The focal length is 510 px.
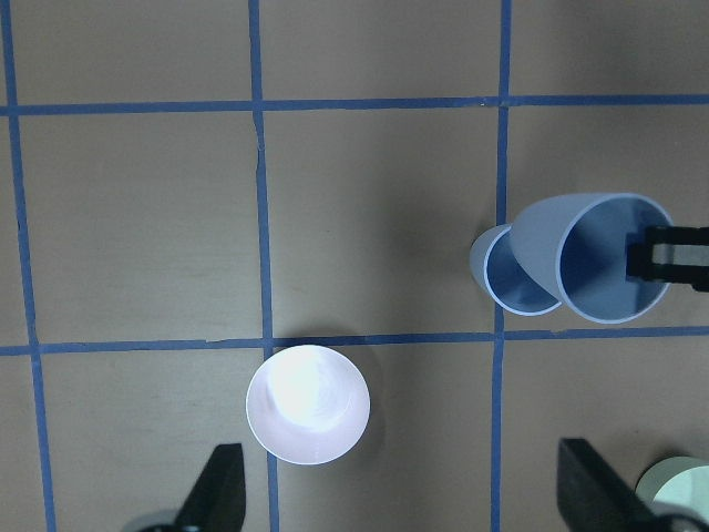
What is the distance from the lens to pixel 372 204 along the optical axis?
1.707 feet

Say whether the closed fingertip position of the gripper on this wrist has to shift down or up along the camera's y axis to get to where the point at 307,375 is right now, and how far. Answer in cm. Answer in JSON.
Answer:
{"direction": "down", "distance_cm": 5.4}

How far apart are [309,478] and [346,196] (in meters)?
0.302

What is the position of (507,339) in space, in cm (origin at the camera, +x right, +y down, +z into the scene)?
(15.8, 7.5, 53.9)

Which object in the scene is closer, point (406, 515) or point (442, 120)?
point (442, 120)

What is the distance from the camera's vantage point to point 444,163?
51.7cm

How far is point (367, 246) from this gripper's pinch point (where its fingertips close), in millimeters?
373

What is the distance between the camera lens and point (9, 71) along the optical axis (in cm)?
49.9

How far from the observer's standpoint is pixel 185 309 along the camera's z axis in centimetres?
52.9

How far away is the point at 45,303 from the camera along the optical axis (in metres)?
0.525

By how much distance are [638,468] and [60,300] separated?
638mm

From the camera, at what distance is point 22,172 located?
1.674 feet

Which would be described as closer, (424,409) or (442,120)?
(442,120)

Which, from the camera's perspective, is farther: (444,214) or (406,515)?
(406,515)

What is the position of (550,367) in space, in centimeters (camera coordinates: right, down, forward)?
(20.3, 10.5, 54.3)

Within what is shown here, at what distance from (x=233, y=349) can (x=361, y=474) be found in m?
0.192

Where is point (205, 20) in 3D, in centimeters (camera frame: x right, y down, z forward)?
(-14.7, -24.0, 49.8)

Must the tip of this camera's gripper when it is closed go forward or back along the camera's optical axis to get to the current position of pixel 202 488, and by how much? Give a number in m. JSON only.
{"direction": "back", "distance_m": 0.040}

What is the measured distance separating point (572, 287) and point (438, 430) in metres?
0.244

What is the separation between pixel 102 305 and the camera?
0.526 meters

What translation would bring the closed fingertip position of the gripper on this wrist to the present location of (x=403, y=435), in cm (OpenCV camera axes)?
(3.7, 12.1, 38.8)

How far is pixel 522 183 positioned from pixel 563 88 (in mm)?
101

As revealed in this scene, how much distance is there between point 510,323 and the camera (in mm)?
537

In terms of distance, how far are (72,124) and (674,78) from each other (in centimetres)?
60.0

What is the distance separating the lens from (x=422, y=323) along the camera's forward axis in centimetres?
53.5
